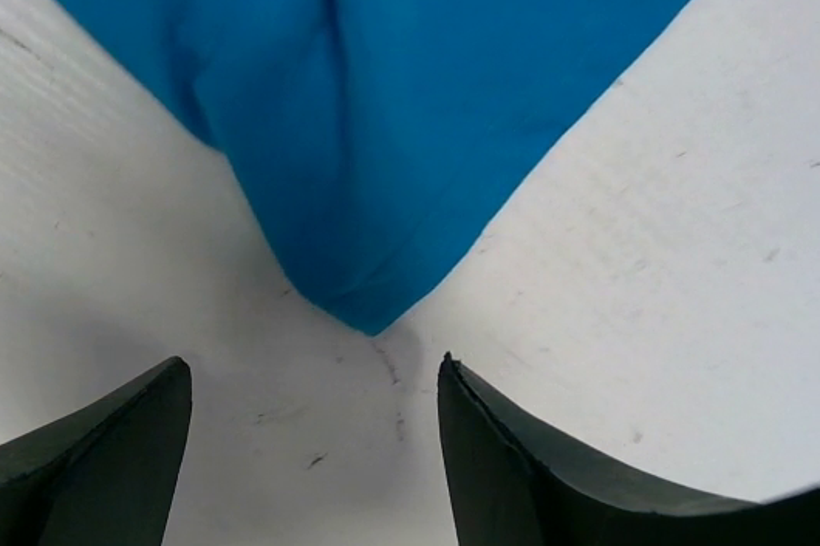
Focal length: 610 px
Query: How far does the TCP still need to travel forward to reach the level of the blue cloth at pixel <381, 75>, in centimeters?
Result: 4 cm.
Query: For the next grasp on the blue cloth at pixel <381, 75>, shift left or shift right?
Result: Right.
